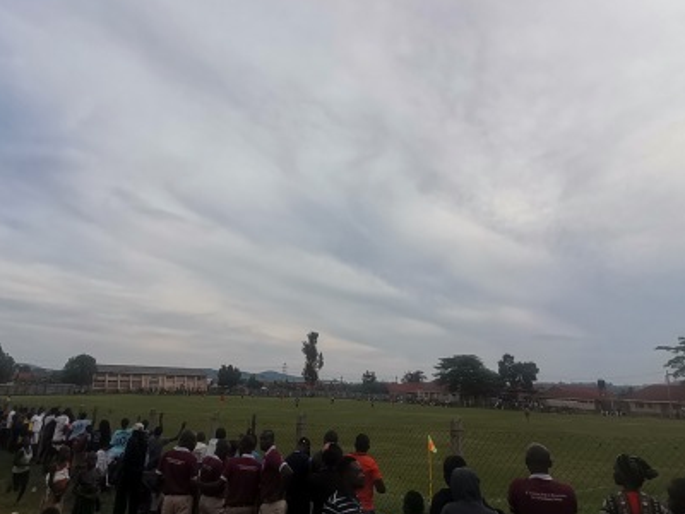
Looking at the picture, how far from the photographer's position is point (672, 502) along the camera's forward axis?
467cm

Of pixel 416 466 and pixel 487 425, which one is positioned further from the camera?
pixel 487 425

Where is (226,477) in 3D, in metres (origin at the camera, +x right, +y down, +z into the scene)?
(-1.70, 3.22, 8.40)

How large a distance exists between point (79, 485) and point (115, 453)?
3793 mm

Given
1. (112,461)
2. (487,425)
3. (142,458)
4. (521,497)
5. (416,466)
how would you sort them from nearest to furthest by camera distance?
1. (521,497)
2. (142,458)
3. (112,461)
4. (416,466)
5. (487,425)

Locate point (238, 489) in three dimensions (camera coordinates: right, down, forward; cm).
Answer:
(-147, 326, 808)

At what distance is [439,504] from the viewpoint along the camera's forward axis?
5.99 m

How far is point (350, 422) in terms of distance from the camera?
132 ft

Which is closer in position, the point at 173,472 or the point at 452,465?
the point at 452,465

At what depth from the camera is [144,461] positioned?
11750 millimetres

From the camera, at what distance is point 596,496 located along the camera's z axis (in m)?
15.5

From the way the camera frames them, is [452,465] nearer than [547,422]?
Yes

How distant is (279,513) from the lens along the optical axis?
8009 millimetres

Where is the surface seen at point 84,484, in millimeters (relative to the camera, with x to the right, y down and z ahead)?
(-4748, 4189, 10428)

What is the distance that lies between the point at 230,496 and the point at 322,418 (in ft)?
118

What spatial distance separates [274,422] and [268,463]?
1186 inches

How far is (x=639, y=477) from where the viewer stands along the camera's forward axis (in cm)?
522

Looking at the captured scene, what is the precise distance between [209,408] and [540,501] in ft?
156

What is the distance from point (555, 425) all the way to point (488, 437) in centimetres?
1449

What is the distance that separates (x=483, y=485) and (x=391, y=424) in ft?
76.5

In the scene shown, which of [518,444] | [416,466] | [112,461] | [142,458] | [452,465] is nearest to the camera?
[452,465]

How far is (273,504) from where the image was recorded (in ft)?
26.2

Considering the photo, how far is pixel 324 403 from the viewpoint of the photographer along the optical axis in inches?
3157
